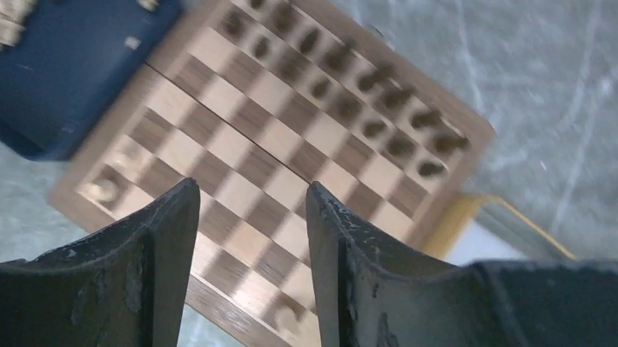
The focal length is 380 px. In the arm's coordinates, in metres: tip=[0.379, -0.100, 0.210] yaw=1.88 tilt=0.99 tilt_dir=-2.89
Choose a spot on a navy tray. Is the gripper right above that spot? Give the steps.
Navy tray: at (74, 60)
Going straight down, the gripper lands at: (243, 180)
Error right in the picture ≈ -0.155 m
Error up in the picture ≈ 0.107 m
Picture right, in the arm's axes = (cos(yaw), sin(yaw)) = (cos(1.88), sin(1.88)) = (-0.304, 0.953)
Picture up, in the arm's axes = (-sin(yaw), cos(yaw)) = (-0.953, -0.304)
Move = error right · picture right + error up · picture up = -0.155 · (-0.304, 0.953) + 0.107 · (-0.953, -0.304) = (-0.055, -0.180) m
Goal = tip + move = (0.379, -0.100) + (-0.055, -0.180) = (0.324, -0.280) m
Distance to move = √((-0.055)² + (-0.180)²) = 0.188 m
Lined up (within 0.02 m)? 0.188 ≥ 0.02, so no
